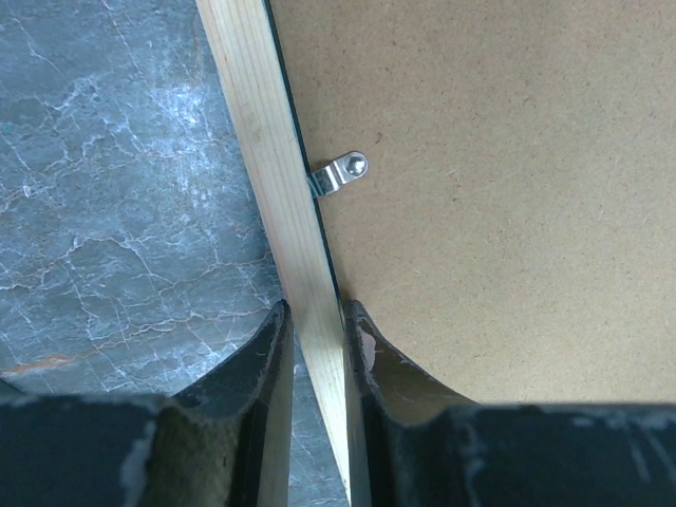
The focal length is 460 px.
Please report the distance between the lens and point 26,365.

16.0cm

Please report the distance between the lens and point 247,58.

11.3cm

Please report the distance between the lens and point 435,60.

12.6cm

